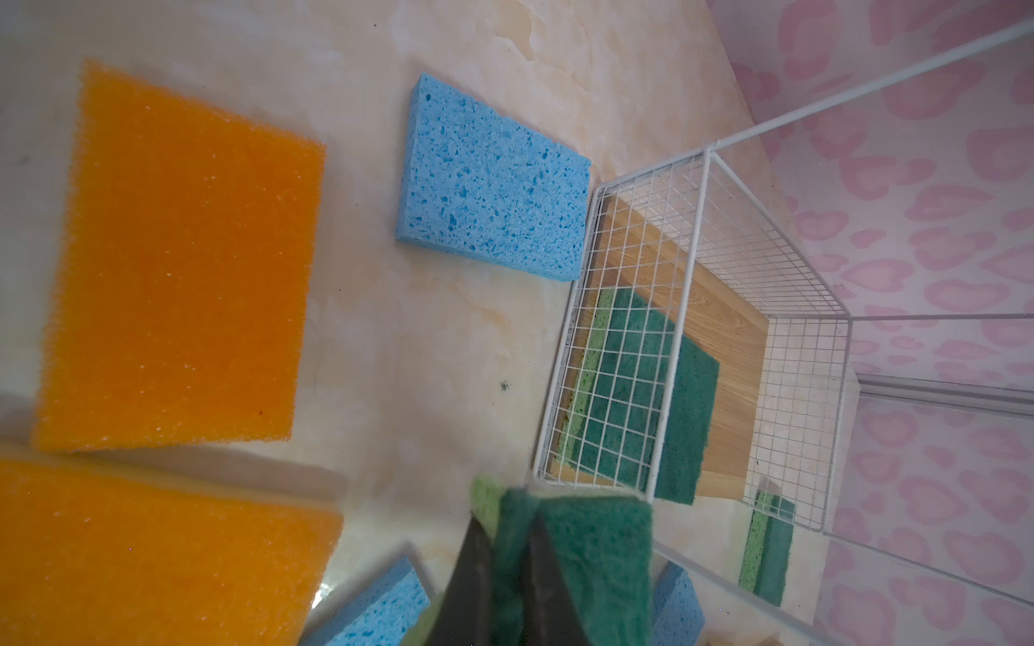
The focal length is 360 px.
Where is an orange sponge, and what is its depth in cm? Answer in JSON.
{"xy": [174, 335], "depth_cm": 12.5}
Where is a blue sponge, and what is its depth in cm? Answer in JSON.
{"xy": [493, 200], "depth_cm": 20.0}
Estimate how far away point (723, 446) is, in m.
0.36
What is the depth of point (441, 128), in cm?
18.2
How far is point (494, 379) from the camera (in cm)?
22.2
